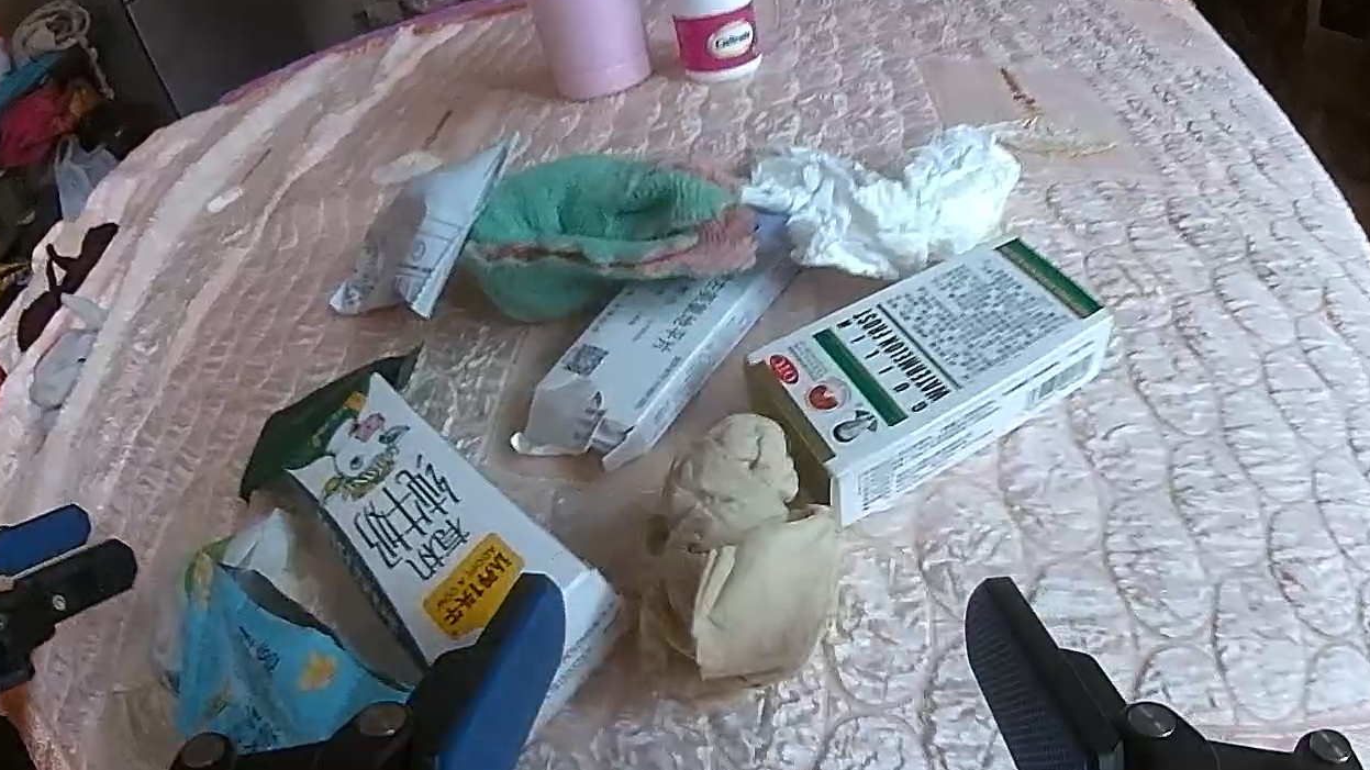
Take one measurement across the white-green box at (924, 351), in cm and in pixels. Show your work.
Real size ≈ 5.6 cm
Opposite edges: (886, 286), (981, 446)
Size in pixels = √((981 − 886)² + (446 − 286)²) = 186 px
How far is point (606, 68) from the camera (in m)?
0.381
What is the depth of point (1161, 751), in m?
0.062
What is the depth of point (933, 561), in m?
0.176
